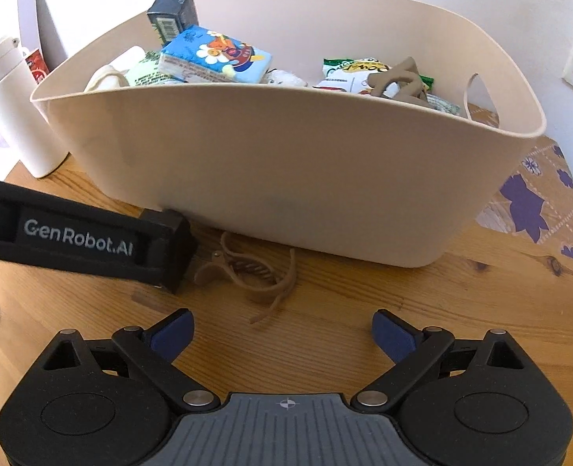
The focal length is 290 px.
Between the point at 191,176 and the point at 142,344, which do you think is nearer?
the point at 142,344

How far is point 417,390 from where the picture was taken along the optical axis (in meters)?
0.055

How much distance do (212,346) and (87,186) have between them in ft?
0.642

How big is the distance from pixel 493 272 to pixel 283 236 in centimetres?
14.0

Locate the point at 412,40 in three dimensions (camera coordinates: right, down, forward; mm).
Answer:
(127, -197, 230)

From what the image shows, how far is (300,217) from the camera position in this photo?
0.139 m

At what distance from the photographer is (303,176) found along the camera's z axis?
113 millimetres

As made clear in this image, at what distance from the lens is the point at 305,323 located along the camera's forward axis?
0.150 meters

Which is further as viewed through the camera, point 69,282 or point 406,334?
point 69,282

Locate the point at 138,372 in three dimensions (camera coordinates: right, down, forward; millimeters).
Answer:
(-39, 36, 63)

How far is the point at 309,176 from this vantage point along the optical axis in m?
0.112

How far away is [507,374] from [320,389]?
9.8cm

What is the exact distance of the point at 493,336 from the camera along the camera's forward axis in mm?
74

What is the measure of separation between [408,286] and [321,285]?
51mm

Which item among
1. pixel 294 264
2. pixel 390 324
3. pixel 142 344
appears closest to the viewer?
pixel 142 344

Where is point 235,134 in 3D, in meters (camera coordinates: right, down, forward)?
(-0.018, -0.036, 0.101)

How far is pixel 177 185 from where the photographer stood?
143mm

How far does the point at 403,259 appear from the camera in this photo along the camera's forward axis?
0.147 metres

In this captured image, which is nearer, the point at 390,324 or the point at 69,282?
the point at 390,324

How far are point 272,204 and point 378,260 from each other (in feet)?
0.215

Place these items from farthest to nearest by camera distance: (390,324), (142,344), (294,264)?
(294,264)
(390,324)
(142,344)

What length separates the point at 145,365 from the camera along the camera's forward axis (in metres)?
0.065

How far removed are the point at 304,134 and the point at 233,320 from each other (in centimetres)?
10.6
